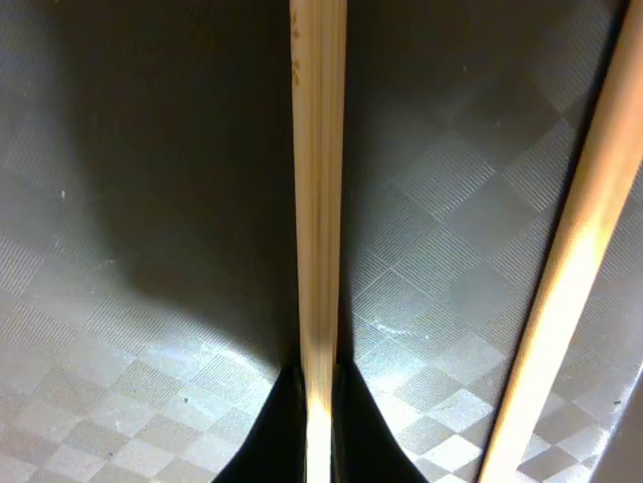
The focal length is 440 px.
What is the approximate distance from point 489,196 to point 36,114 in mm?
75

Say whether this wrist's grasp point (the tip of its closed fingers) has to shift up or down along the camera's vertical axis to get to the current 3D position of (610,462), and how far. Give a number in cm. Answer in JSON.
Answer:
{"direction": "down", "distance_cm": 2.6}

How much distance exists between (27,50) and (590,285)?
10.4cm

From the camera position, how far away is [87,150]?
0.068 metres

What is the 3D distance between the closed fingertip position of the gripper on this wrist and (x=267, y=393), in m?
0.010

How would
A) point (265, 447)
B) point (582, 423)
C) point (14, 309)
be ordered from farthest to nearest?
1. point (582, 423)
2. point (14, 309)
3. point (265, 447)

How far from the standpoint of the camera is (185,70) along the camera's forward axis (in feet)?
0.206

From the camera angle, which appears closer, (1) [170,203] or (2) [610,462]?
(1) [170,203]

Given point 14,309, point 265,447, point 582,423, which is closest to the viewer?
point 265,447

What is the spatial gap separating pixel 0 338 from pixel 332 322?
6.8 centimetres

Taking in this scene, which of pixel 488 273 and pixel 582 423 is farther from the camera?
pixel 582 423

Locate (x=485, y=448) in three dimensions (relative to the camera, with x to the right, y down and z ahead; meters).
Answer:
(0.043, 0.054, 0.115)

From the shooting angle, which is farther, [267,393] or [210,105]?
[267,393]

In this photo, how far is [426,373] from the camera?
0.325ft

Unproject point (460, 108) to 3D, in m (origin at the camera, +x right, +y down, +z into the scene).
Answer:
(0.022, -0.021, 0.068)

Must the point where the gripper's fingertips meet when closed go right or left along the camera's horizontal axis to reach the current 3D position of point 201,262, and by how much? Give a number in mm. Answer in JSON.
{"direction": "left", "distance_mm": 19}

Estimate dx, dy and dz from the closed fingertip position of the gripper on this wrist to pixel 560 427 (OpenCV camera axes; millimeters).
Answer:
(64, 13, 18)

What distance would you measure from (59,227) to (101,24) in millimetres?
35

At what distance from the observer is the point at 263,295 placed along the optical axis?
0.085m

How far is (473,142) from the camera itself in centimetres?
7.2

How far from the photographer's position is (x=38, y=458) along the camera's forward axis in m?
0.107

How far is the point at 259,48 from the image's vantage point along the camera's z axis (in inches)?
2.44

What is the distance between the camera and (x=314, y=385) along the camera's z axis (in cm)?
9.2

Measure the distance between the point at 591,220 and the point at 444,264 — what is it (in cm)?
2.6

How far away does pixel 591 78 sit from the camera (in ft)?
0.221

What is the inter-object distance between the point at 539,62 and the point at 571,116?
1.1 centimetres

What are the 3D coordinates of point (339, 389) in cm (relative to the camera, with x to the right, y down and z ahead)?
(0.3, 2.9, 8.5)
